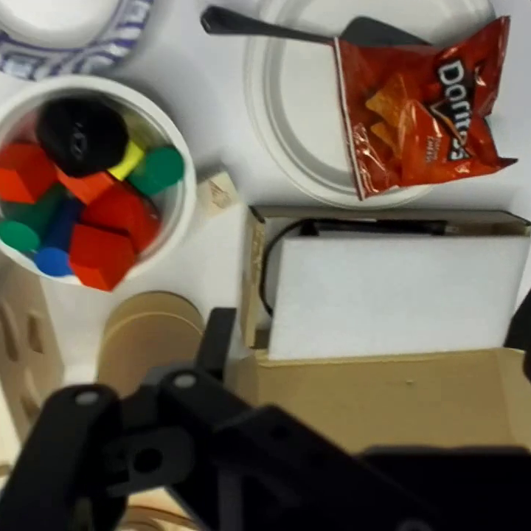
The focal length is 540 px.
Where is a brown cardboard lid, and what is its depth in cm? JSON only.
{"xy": [153, 334], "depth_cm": 42.7}
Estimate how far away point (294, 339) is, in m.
0.477
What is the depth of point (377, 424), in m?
0.505
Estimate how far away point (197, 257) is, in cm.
48.7
